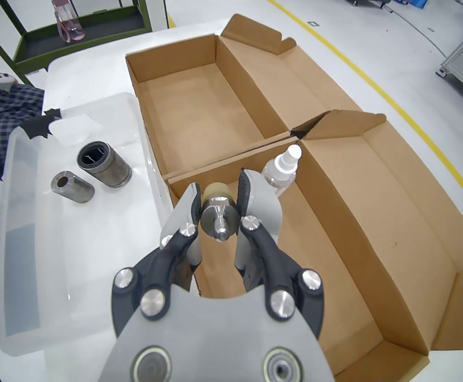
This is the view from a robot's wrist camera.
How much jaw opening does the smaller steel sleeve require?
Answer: My estimate is 3.9 cm.
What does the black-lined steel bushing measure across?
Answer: 5.1 cm wide.
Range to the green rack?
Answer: Roughly 86.1 cm.
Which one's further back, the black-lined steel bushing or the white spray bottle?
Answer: Farther: the black-lined steel bushing
